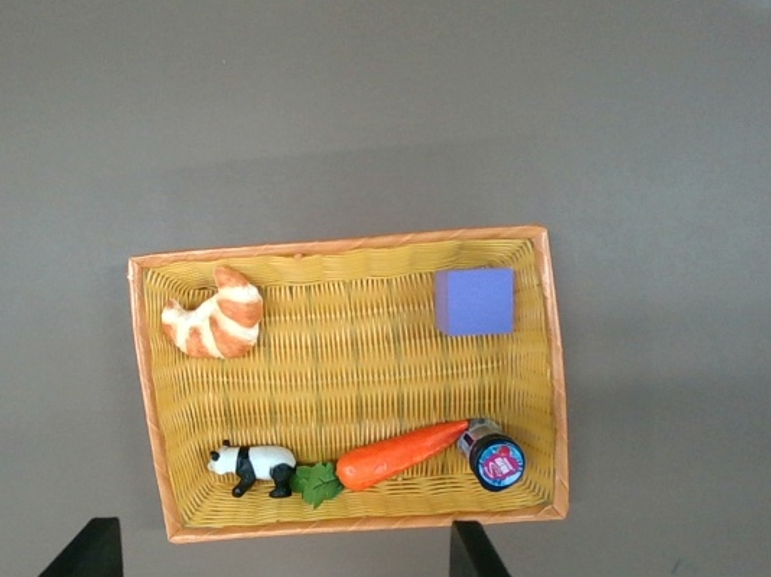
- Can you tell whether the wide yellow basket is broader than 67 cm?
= No
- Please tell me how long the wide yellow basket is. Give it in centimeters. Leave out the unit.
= 39.8
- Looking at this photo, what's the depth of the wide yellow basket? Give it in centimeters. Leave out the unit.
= 59.0
